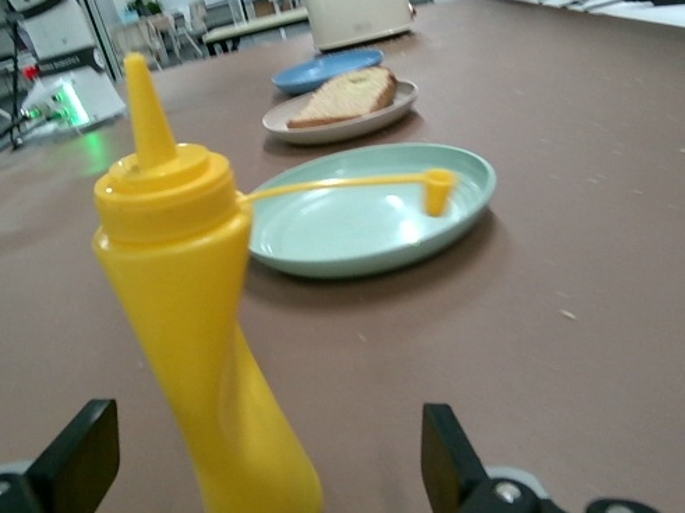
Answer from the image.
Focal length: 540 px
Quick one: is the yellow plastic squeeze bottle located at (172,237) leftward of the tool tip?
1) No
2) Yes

2

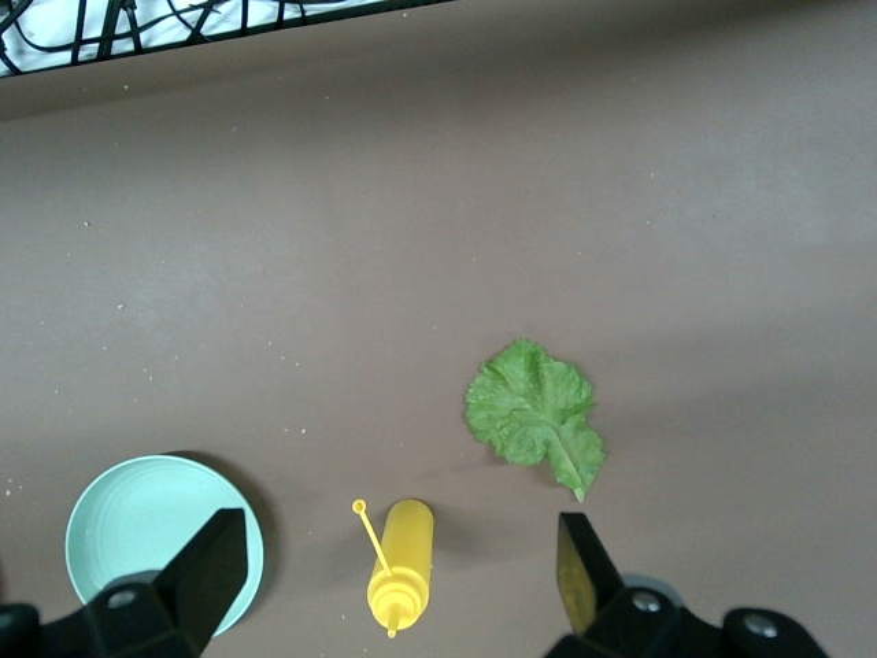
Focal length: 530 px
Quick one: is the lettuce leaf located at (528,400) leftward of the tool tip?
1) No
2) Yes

1

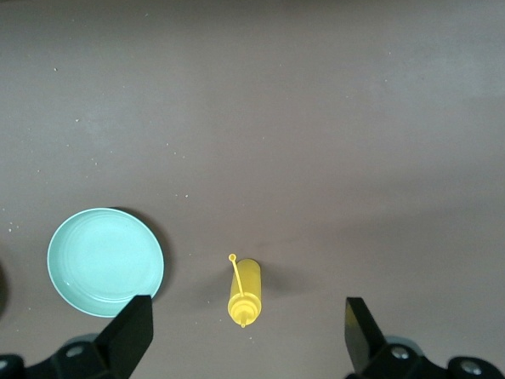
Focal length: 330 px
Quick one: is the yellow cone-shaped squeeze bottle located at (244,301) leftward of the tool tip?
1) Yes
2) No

1

